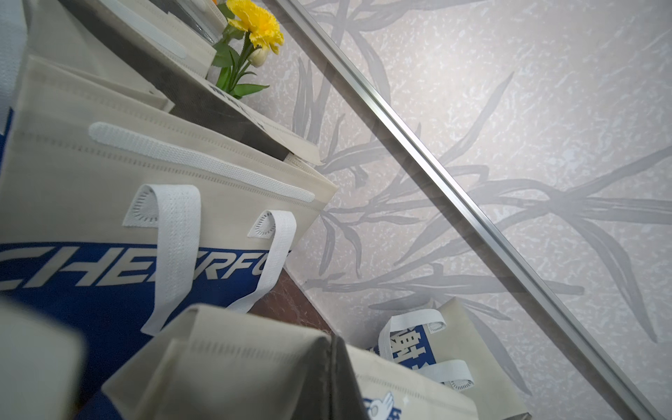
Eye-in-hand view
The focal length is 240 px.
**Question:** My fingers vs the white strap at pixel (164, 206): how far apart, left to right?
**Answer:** Left 10 centimeters.

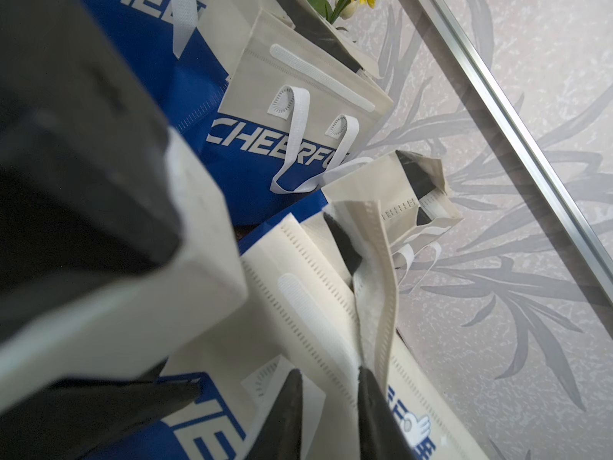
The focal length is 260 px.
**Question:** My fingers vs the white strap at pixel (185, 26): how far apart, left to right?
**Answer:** Left 15 centimeters.

